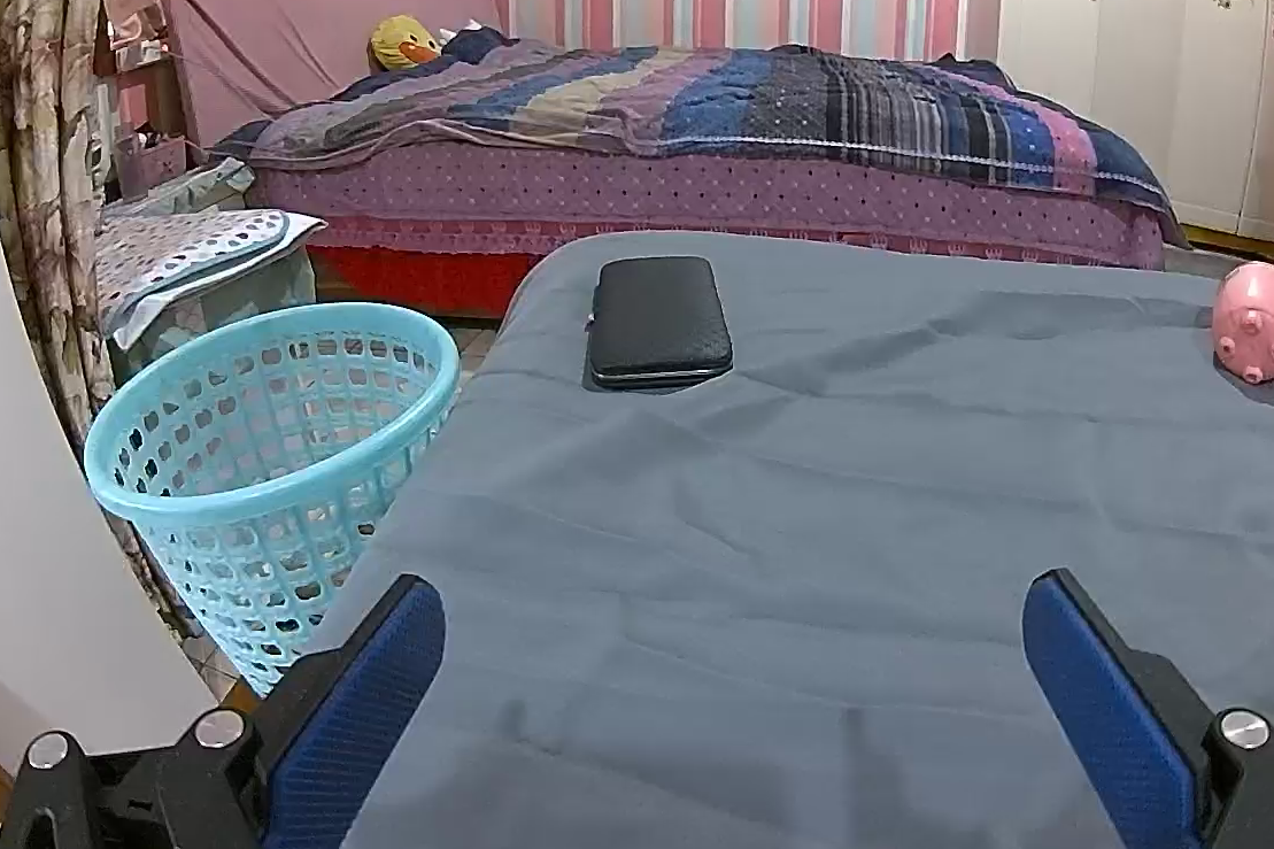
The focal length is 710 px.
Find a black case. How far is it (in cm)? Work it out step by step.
Location: (657, 322)
Endpoints: (587, 323), (726, 323)
Size in the image = 726 - 587 = 139 px
True size ~ 8.5 cm
Depth = focal length * true size / size in the image = 710 * 8.5 / 139 = 43.4 cm
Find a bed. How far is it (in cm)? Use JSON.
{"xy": [708, 169], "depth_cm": 130.0}
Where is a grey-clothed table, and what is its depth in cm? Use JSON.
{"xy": [844, 571], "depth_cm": 27.1}
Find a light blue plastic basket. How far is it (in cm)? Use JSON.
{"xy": [269, 456], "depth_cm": 47.0}
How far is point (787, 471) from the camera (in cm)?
32.5
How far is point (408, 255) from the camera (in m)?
1.46
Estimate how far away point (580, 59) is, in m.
2.50
